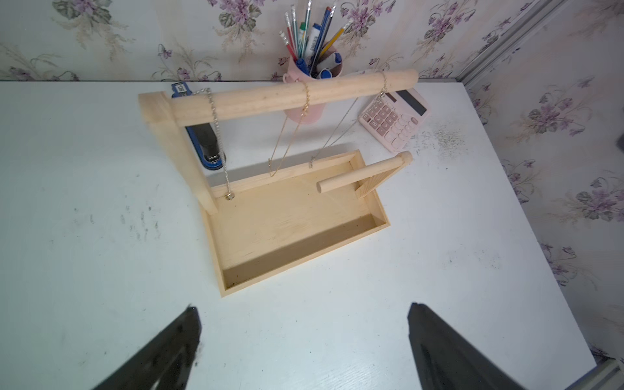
The lateral correction needed for the stand @ column 287, row 219 is to the left.
The fingertips would draw even with the stand @ column 287, row 219 after a forward move of 26.5 centimetres.
